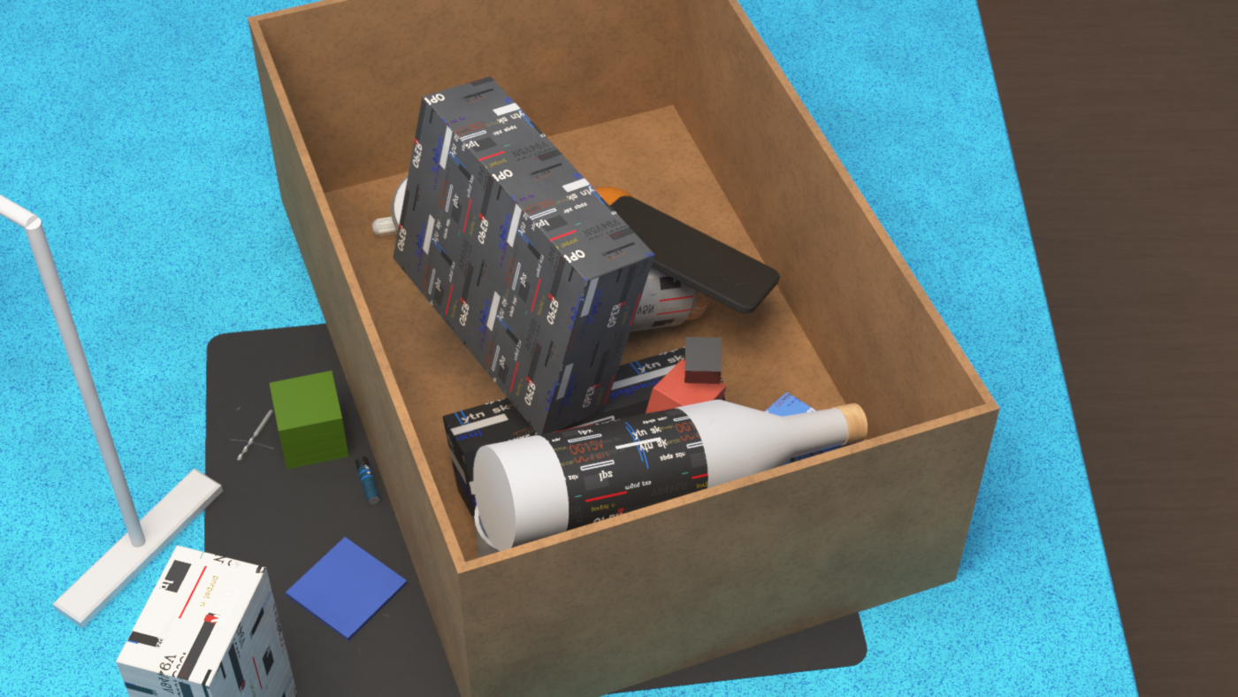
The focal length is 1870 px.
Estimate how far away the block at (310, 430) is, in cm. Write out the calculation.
Actual size ≈ 7.1 cm
Endpoints: (300, 377), (317, 461)
Apparent size = √((317 - 300)² + (461 - 377)²) = 86 px
Depth = focal length · actual size / apparent size = 1870 · 7.1 / 86 = 154.4 cm
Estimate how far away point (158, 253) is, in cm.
171.6
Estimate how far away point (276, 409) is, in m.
1.53
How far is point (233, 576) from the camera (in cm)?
128.1
